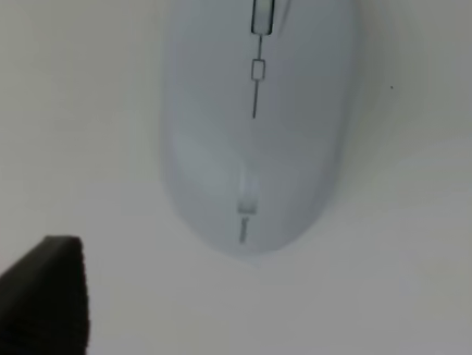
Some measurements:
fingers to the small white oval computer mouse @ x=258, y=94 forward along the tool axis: 0.108 metres
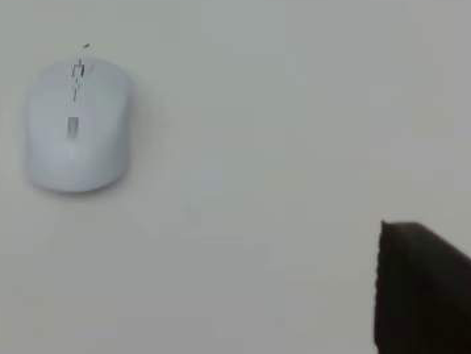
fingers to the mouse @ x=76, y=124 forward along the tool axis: 0.285 metres
